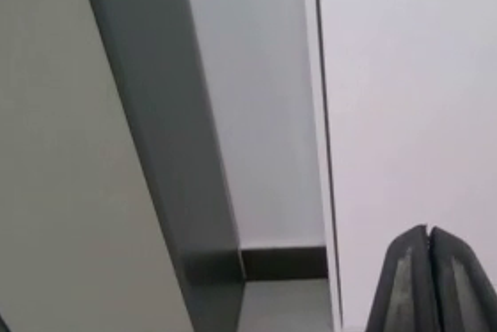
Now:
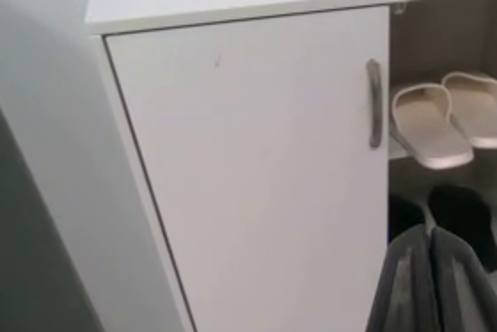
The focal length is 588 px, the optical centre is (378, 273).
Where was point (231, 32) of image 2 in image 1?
out of view
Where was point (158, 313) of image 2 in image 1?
[288, 193]
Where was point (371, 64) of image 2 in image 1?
out of view
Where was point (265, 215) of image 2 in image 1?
[439, 11]
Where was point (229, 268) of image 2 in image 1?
[385, 81]
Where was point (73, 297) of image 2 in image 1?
[209, 146]
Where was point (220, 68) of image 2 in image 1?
out of view
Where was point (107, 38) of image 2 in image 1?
out of view
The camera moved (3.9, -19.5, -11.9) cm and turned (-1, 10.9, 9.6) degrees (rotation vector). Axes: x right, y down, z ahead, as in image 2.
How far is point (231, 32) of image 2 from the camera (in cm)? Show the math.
Match in image 1: out of view, so can't triangulate
Depth by eye ~ 53.7 cm
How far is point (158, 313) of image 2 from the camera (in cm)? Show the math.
Match in image 1: (288, 193)
Lens distortion: small
With the camera's turn undone = (288, 193) rotated by (1, -10.9, -9.6) degrees = (155, 205)
Parallax in y = 205 - 313 = -108 px
Pixels from centre = 205 - 273 = -68 px
Depth = (focal length * move down - pixels from centre * move ahead) / parallax = (588 * (-19.5) - (-68) * (-11.9)) / (-108) = (-11466 - 809.2) / (-108) = -12275.2 / (-108) = 113.7 cm
